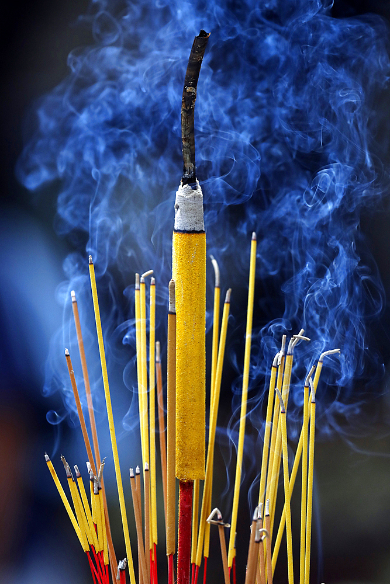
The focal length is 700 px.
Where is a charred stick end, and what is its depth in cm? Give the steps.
Pixel: (190, 105)
Endpoints: (185, 184), (202, 30)
Size in the image = √((202 − 185)² + (184 − 30)²) = 155 px
Physical size ≈ 9.2 cm
Distance from the camera = focal length × physical size ÷ size in the image = 700 × 9.2 ÷ 155 = 41.5 cm
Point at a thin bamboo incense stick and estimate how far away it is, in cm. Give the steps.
Pixel: (244, 397)
Endpoints: (230, 565), (255, 236)
Size in the image = √((255 − 230)² + (565 − 236)²) = 330 px
Physical size ≈ 22.4 cm
Distance from the camera = focal length × physical size ÷ size in the image = 700 × 22.4 ÷ 330 = 47.5 cm
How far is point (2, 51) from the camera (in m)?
0.62
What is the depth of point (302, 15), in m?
0.60
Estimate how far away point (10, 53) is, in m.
0.62
